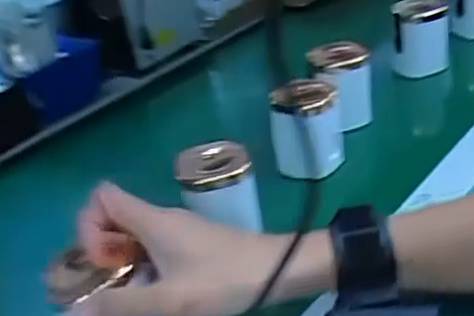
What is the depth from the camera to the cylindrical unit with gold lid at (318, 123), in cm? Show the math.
Opposite edges: (306, 78), (306, 179)
Actual size across the line of sight ≈ 8.8 cm
Size in the image = 179 - 78 = 101 px
Focal length ≈ 660 px
Distance from the camera = focal length × actual size / size in the image = 660 × 8.8 / 101 = 57.5 cm
